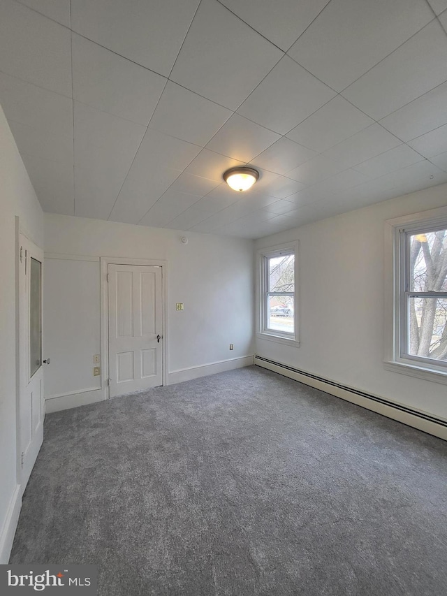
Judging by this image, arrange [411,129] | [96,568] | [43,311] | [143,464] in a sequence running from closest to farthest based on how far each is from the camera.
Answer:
1. [96,568]
2. [411,129]
3. [143,464]
4. [43,311]

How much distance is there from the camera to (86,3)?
0.92 metres

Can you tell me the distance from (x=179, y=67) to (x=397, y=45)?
1.01 m

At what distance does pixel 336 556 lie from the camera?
140 centimetres

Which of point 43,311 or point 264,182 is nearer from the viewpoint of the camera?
point 264,182

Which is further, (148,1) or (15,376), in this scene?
(15,376)

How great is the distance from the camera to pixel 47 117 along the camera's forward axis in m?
1.50

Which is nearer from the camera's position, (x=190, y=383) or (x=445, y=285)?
(x=445, y=285)

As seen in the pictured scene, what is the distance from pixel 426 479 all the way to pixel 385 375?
3.95ft

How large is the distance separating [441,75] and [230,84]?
3.60 ft

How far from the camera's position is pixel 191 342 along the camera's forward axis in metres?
4.37

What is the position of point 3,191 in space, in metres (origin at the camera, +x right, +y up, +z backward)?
(-1.37, 0.67, -1.51)

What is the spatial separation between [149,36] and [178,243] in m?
3.20

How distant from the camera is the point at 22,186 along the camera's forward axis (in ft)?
6.56

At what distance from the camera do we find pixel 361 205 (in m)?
3.16

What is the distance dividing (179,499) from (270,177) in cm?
284

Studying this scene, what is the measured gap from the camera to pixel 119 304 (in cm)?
369

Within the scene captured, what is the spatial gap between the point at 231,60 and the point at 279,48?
22 centimetres

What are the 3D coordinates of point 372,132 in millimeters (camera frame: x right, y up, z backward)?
(1044, 1159, -1691)

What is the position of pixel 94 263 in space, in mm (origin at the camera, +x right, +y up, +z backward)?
(-1868, 496, -3502)

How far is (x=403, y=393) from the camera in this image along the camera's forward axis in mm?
2846

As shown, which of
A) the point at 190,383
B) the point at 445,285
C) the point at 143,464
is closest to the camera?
the point at 143,464

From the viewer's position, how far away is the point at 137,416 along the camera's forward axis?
3059mm
